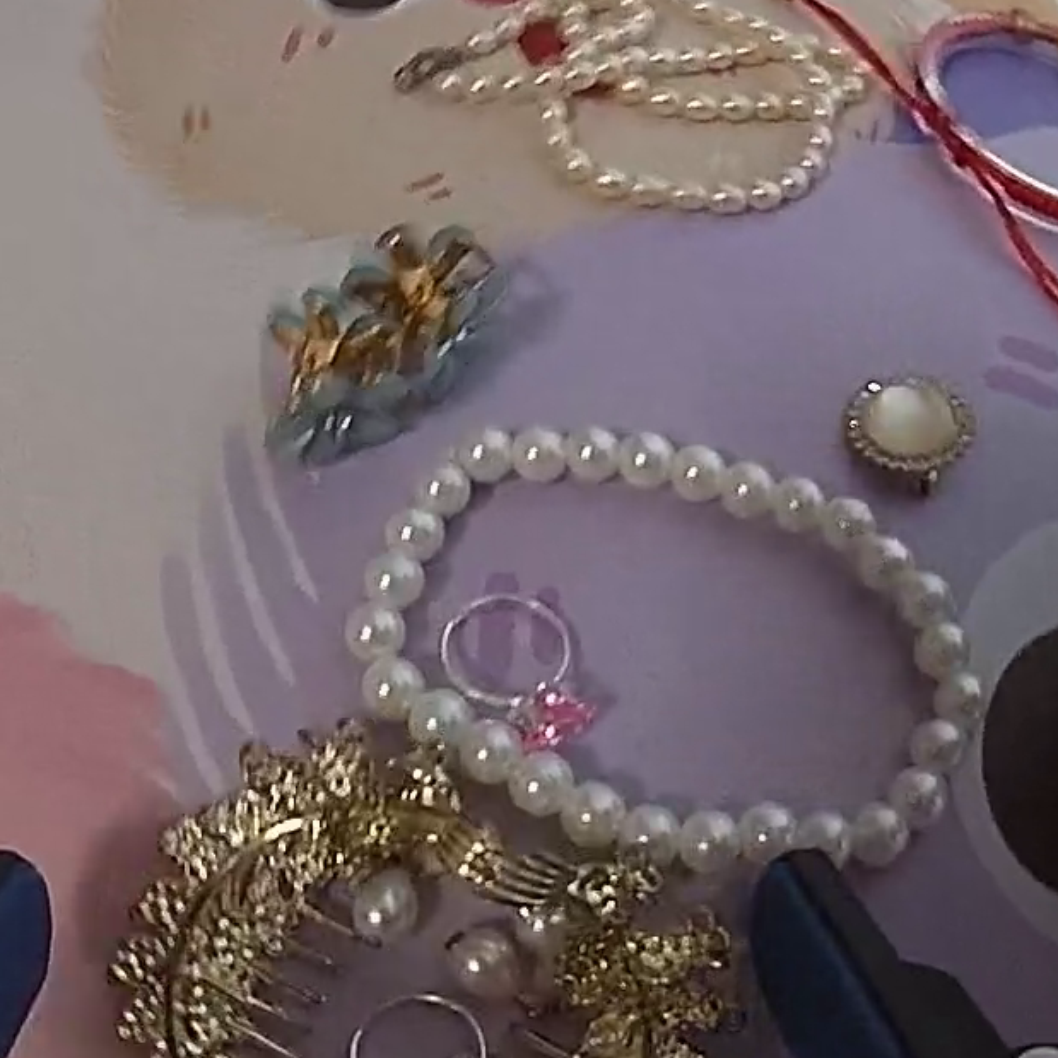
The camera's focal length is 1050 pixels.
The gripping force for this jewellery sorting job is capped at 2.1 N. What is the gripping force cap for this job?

The gripping force is capped at 2.1 N.

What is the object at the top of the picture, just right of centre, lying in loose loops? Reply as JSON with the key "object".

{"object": "pearl necklace"}

Report the longest visible dimension of the blue flower brooch at (x=382, y=335). Measure in cm. No need to be exact. Leave out the unit.

4

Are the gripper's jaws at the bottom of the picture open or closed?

Open

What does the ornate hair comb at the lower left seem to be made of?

Gold-coloured metal

